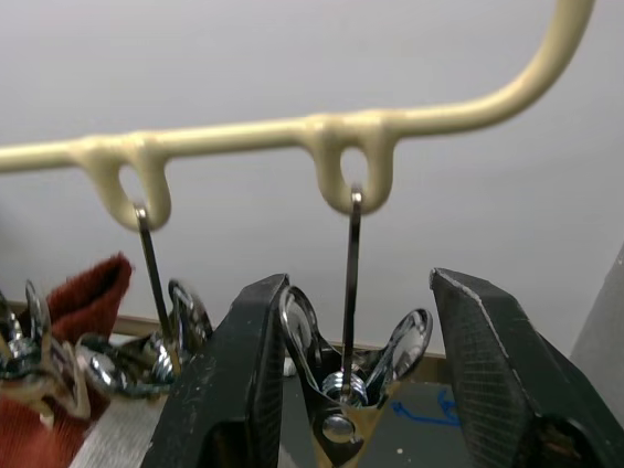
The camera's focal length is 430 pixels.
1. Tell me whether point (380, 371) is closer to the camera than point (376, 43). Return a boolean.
true
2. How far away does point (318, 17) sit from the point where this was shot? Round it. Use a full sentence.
The distance from the camera to point (318, 17) comes out to 24 in.
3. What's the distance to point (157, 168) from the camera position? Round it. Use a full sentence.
The distance from the camera to point (157, 168) comes out to 4 in.
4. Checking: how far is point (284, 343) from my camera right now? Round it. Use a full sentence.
The distance between the lens and point (284, 343) is 3 in.
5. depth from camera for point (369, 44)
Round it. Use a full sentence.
The z-distance from the camera to point (369, 44) is 25 in.
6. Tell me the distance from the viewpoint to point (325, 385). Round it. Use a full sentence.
The photo places point (325, 385) at a depth of 4 in.
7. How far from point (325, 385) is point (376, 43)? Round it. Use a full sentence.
Taking depth into account, point (376, 43) and point (325, 385) are 24 in apart.
